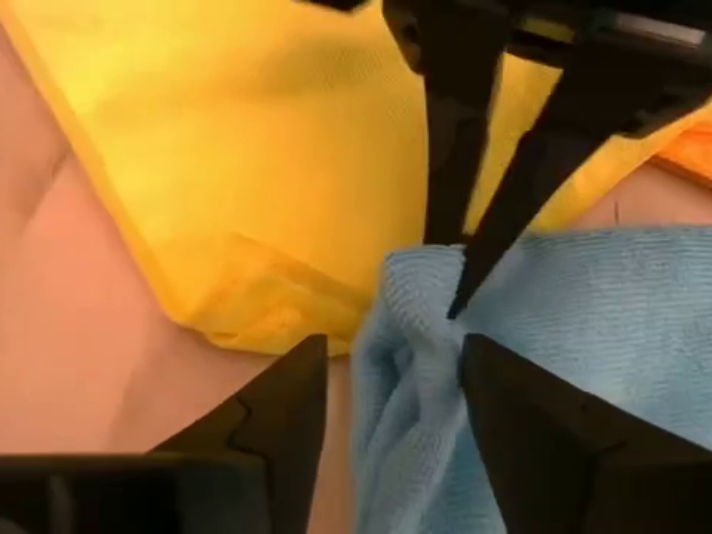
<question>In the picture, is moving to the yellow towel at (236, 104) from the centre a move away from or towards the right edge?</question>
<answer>Away from</answer>
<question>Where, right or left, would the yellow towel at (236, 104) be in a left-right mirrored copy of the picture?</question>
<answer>Right</answer>
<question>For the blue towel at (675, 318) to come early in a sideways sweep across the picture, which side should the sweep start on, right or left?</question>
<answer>Right</answer>
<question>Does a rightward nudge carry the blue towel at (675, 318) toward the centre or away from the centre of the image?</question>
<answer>Away from the centre</answer>
